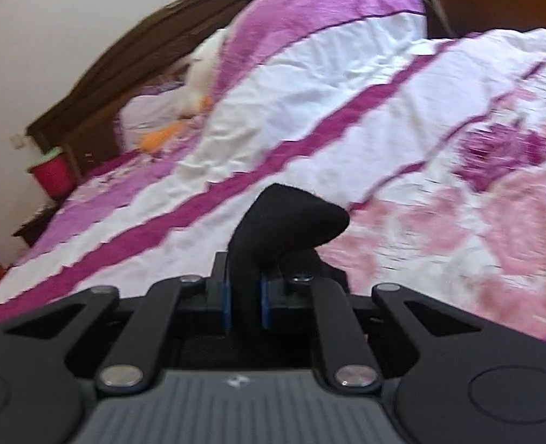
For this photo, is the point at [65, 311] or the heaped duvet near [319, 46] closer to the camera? the point at [65, 311]
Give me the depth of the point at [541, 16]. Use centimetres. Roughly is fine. 121 cm
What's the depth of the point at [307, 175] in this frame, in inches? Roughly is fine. 22 in
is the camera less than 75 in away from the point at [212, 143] yep
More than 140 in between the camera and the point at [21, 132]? nope
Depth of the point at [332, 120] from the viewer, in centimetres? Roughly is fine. 73 cm
